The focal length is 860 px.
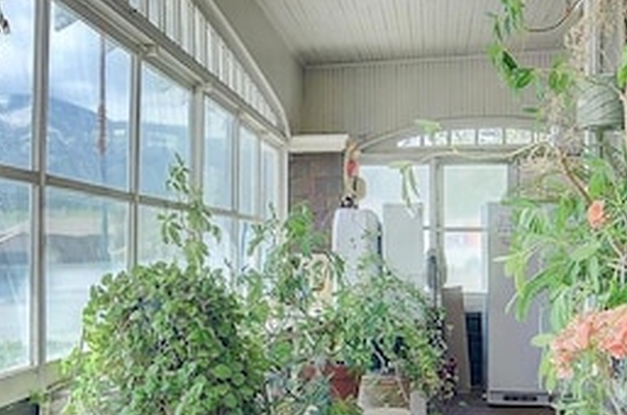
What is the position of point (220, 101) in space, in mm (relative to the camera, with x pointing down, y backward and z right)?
(-628, -5256, -565)

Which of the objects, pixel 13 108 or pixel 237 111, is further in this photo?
pixel 237 111

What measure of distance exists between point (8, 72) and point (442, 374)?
4866 millimetres

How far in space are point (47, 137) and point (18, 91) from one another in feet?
0.73

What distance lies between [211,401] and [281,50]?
17.3 ft

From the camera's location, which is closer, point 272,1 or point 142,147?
point 142,147

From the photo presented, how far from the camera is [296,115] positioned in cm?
799

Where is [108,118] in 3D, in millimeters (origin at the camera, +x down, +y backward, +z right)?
(-335, -3306, -786)

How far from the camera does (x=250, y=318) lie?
2649 mm

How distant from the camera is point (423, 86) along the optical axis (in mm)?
8063

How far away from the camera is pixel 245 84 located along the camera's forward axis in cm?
603

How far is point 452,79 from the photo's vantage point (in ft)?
26.2

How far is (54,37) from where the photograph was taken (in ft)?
9.28

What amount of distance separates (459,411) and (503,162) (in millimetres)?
2437

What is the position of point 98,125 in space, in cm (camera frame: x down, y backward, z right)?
(-30, -320, -80)

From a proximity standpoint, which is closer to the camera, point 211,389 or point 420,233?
point 211,389

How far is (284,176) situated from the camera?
7.70 meters

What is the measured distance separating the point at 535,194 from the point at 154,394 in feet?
3.92

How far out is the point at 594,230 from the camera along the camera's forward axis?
6.46ft

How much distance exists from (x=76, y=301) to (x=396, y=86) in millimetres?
5606

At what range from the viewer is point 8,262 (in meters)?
2.45

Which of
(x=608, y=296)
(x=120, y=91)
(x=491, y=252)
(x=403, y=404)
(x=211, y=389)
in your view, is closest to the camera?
(x=608, y=296)

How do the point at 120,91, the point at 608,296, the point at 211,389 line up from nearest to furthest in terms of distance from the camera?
the point at 608,296 → the point at 211,389 → the point at 120,91
